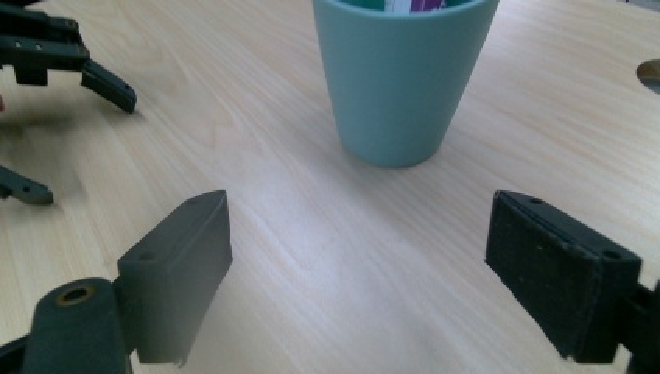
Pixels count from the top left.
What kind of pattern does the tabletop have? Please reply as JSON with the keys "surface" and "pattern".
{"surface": "tabletop", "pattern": "light wood grain"}
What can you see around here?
A blue-green tapered container with something inside, a pale wooden surface with a round hole, the gripper's dark jaws, and some black mechanical parts at the left.
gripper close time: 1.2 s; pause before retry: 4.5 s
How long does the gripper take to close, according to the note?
1.2 s
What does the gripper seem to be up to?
It seems to be reaching toward the container with its jaws open, though the exact task isn't clear.
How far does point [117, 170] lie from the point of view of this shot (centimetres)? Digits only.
23.0
